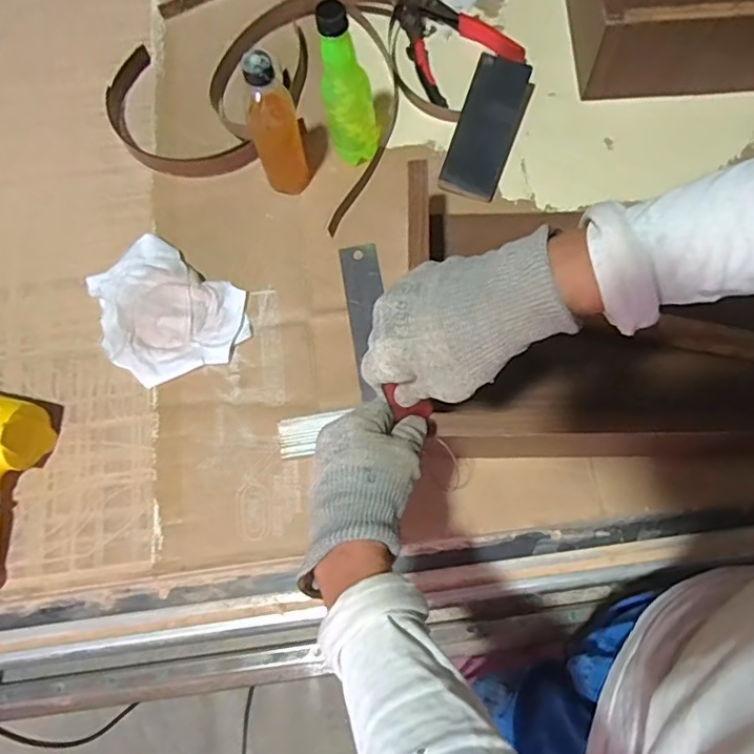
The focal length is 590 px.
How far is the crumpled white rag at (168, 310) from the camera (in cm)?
68.8
